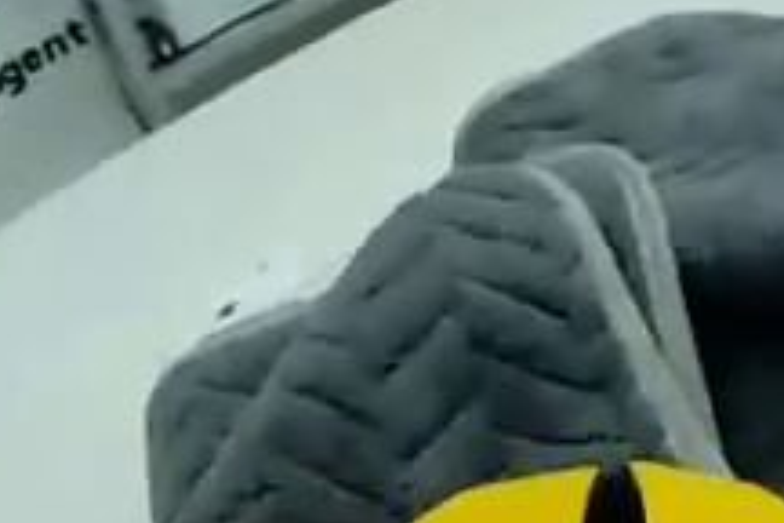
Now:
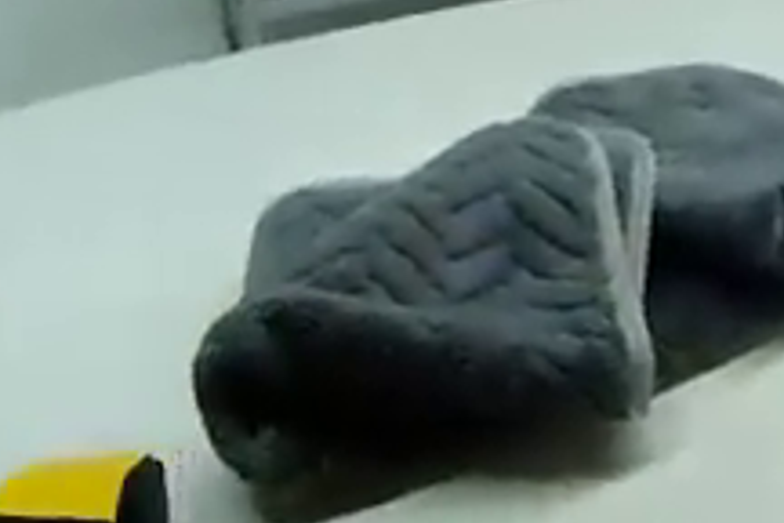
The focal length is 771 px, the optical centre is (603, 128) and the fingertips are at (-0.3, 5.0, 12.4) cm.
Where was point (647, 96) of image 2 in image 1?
[603, 81]
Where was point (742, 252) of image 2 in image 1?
out of view
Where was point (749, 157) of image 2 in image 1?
out of view
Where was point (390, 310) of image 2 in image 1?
out of view
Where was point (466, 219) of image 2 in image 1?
[408, 381]
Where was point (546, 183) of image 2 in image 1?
[505, 280]
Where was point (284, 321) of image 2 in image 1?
out of view
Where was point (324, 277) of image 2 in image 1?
out of view
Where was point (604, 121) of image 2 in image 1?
[556, 140]
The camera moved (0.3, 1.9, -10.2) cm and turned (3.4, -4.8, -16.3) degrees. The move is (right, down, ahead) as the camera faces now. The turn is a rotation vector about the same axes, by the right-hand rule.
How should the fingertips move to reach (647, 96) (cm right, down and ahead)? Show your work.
Same point in image 1: (603, 81)
Lens distortion: small
With the camera's turn undone = (603, 81) rotated by (-3.4, 4.8, 16.3) degrees = (674, 137)
Shift in y = 137 − 96 = 41 px
Pixels from centre = 137 − 128 = 9 px
Depth = (focal length × move down − pixels from centre × move ahead) ÷ shift = (771 × 1.9 − 9 × (-10.2)) ÷ 41 = (1464.9 − (-91.8)) ÷ 41 = 1556.7 ÷ 41 = 38.0 cm
Right of the camera = (x − centre x) × depth ÷ focal length = (647 − 603) × 38.0 ÷ 771 = 2.2 cm
Down from the camera = (y − centre y) × depth ÷ focal length = (96 − 128) × 38.0 ÷ 771 = -1.6 cm
From the fingertips = (right, down, depth) − fingertips = (2.2, -1.6, 38.0) − (-0.3, 5.0, 12.4) = (2.5, -6.6, 25.6) cm
Would the fingertips close on that exact spot? no
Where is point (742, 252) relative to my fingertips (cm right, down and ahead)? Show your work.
Same point in image 1: out of view, so can't triangulate
Depth by eye ≈ 24.9 cm
Right of the camera = (x − centre x) × depth ÷ focal length = (742 − 603) × 24.9 ÷ 771 = 4.5 cm
Down from the camera = (y − centre y) × depth ÷ focal length = (252 − 128) × 24.9 ÷ 771 = 4.0 cm
From the fingertips = (right, down, depth) − fingertips = (4.5, 4.0, 24.9) − (-0.3, 5.0, 12.4) = (4.8, -1.0, 12.5) cm
Would the fingertips close on that exact spot? no
